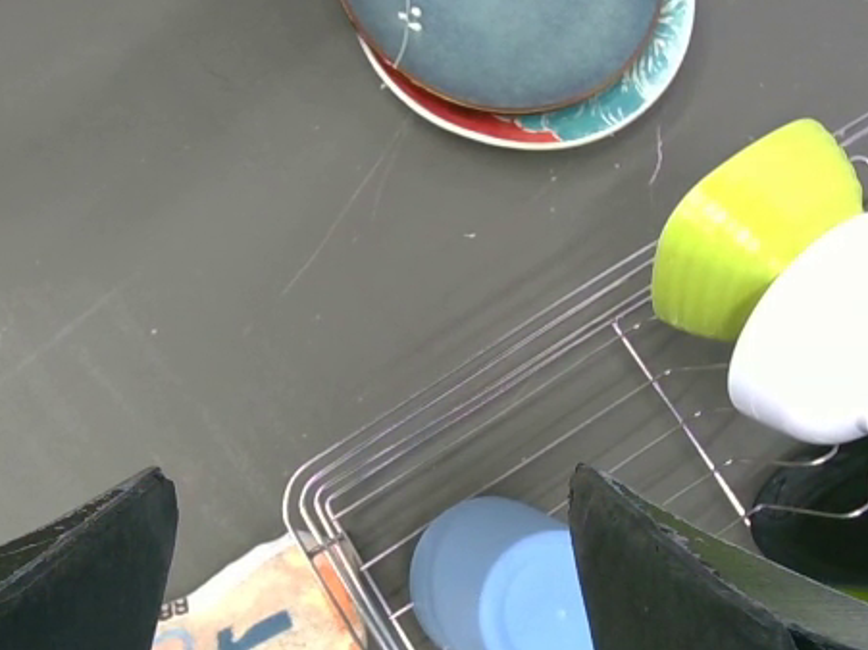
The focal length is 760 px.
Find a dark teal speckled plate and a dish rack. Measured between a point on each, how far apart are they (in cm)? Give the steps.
Dark teal speckled plate: at (503, 12), depth ≈ 47.1 cm
Dish rack: at (593, 381), depth ≈ 44.9 cm
Difference in the image plane ≈ 23.8 cm
Depth difference = 47.1 − 44.9 = 2.2 cm
Straight-line distance = √(difference in the image plane² + depth difference²) = √(23.8² + 2.2²) = 23.9 cm
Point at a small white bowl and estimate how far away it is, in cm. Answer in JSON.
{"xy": [855, 343], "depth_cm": 30.7}
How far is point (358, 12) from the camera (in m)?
0.445
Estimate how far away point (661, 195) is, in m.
0.474
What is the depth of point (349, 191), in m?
0.463
